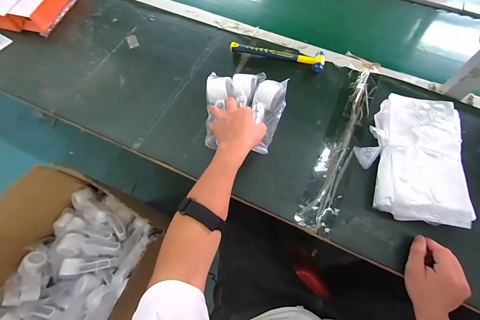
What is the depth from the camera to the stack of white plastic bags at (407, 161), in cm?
48.5
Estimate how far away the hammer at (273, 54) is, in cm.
63.1
